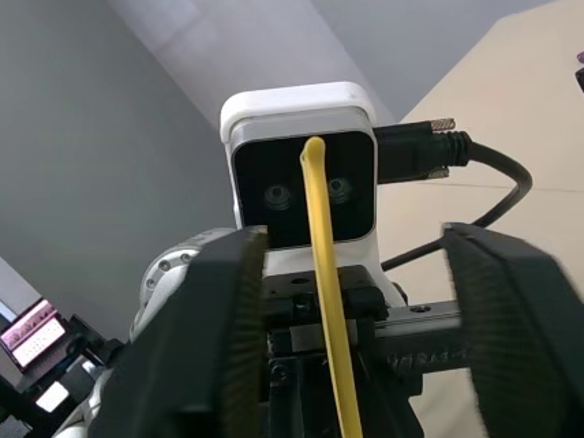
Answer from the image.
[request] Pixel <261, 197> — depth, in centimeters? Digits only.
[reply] 15.9
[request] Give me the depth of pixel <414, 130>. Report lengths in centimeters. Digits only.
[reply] 16.8
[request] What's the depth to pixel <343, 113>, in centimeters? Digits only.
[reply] 15.2
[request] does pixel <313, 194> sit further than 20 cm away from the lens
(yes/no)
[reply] no
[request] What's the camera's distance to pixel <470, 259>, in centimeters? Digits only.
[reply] 8.8
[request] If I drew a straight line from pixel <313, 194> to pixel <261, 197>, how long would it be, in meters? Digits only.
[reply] 0.048
